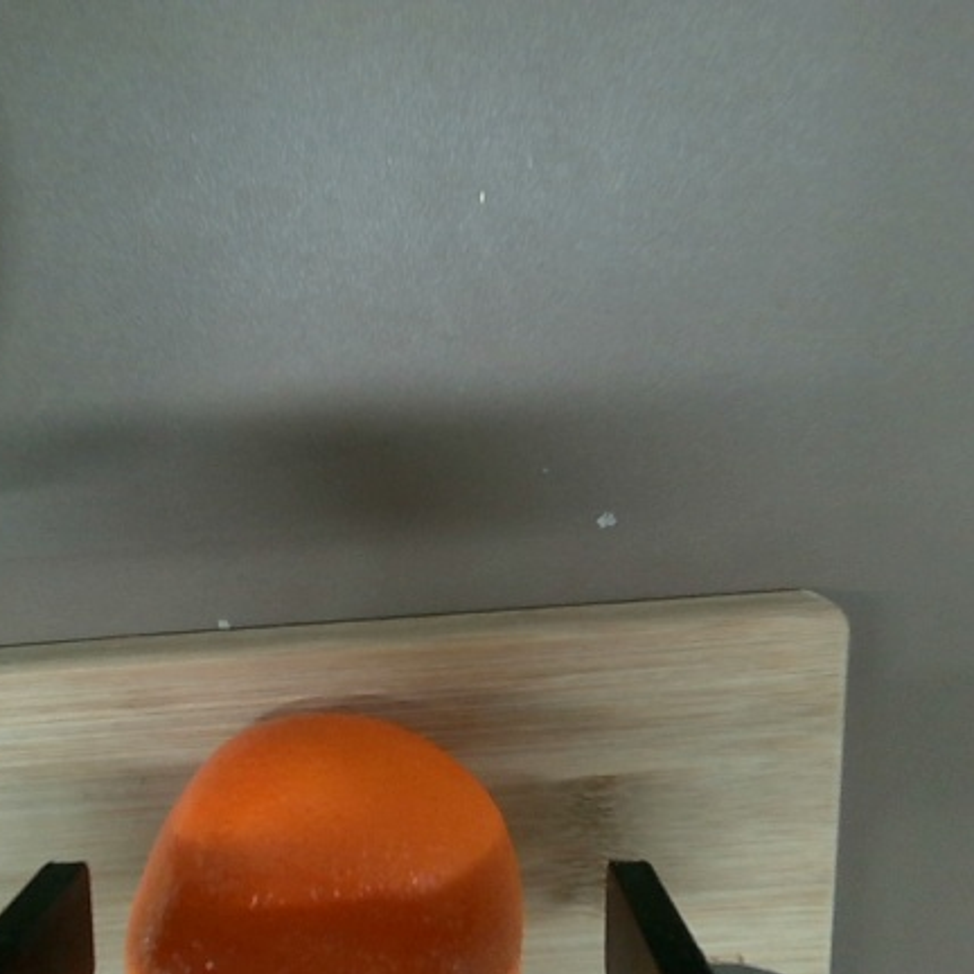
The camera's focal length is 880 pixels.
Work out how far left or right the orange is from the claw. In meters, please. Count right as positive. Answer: -0.003
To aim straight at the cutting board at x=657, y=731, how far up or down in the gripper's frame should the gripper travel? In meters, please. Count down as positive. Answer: -0.020
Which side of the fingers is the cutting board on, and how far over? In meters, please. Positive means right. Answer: 0.065
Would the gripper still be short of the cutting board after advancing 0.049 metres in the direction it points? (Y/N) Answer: N
